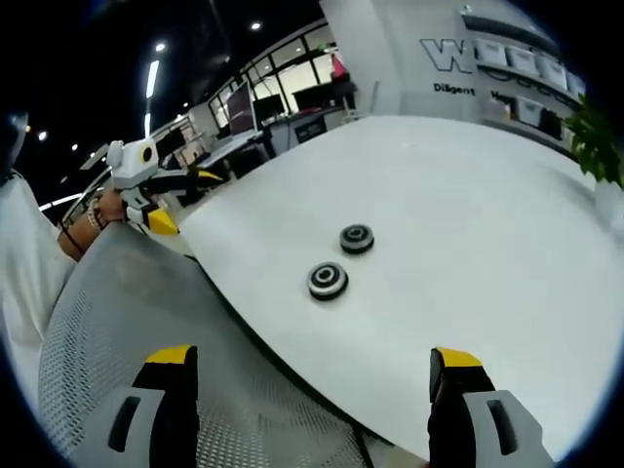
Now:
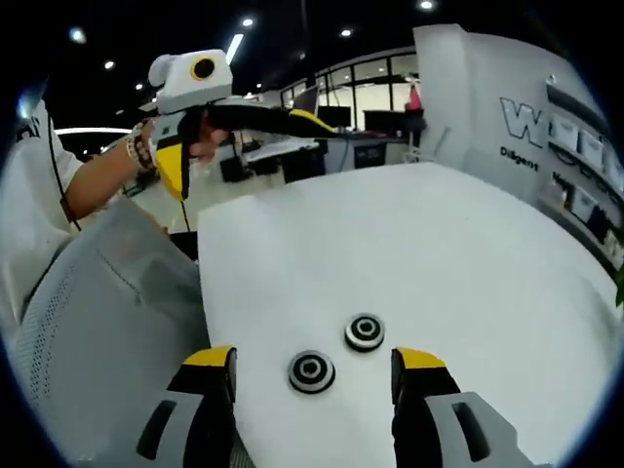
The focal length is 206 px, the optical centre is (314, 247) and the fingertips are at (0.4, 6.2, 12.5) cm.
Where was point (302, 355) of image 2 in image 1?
[315, 269]
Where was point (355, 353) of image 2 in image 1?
[355, 257]
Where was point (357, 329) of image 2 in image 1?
[348, 236]
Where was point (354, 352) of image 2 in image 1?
[354, 256]
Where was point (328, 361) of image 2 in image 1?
[337, 266]
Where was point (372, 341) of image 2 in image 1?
[364, 241]
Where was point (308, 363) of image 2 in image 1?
[322, 271]
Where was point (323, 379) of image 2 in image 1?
[338, 280]
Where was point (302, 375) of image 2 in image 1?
[320, 282]
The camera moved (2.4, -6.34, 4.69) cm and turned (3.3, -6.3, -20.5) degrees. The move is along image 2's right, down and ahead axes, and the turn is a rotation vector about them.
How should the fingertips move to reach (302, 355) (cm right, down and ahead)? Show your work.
Match in image 1: (315, 269)
Lens distortion: too large to triangulate
Depth ≈ 17.9 cm
Right of the camera ≈ -1.1 cm
Down from the camera ≈ 10.3 cm
From the fingertips = (right, down, depth) − fingertips = (-1.1, 10.3, 17.9) − (0.4, 6.2, 12.5) = (-1.5, 4.1, 5.4) cm
Is that point where the fingertips would close? no
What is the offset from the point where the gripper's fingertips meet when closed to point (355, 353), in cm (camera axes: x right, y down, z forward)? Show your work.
Match in image 1: (355, 257)
Lens distortion: too large to triangulate
Depth ≈ 19.4 cm
Right of the camera ≈ 4.3 cm
Down from the camera ≈ 11.1 cm
From the fingertips = (right, down, depth) − fingertips = (4.3, 11.1, 19.4) − (0.4, 6.2, 12.5) = (3.9, 4.9, 6.9) cm
Is that point where the fingertips would close? no
